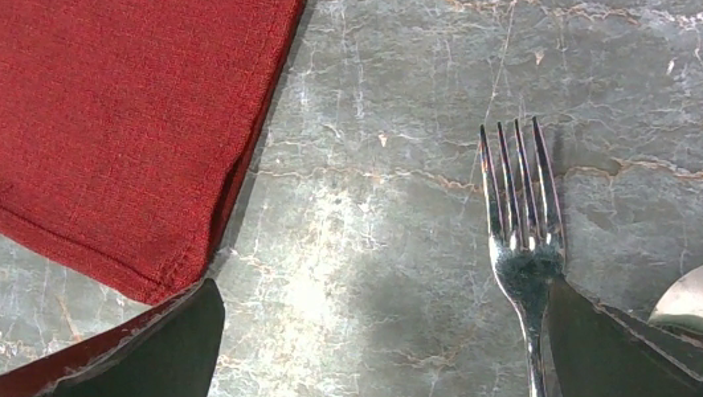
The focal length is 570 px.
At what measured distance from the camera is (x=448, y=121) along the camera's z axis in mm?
191

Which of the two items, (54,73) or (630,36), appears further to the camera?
(54,73)

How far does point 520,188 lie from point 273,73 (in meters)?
0.096

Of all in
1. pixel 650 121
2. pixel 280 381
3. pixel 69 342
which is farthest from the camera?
pixel 69 342

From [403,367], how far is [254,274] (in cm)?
6.3

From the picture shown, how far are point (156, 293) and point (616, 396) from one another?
162 millimetres

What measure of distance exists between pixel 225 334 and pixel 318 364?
0.038m

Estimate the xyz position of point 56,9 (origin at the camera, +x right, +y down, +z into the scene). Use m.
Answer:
(-0.119, -0.076, 0.244)

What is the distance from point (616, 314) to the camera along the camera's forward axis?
4.39 inches

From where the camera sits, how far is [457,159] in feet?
0.621

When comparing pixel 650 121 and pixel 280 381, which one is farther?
pixel 280 381

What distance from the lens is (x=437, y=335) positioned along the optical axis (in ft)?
0.613

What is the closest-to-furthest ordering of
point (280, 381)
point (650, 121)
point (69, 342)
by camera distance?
1. point (650, 121)
2. point (280, 381)
3. point (69, 342)

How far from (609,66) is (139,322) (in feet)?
0.499

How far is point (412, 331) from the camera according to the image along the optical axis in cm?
18.9

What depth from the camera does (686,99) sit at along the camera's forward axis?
0.168m

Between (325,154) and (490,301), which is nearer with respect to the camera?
(490,301)

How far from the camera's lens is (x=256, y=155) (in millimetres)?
213

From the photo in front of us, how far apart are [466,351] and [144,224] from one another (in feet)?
0.421

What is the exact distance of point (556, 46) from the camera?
0.182 m

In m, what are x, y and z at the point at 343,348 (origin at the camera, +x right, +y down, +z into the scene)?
(-0.002, 0.052, 0.197)

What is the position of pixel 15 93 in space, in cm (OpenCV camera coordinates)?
(-13.8, -4.3, 24.7)

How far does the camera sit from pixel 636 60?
0.174 m
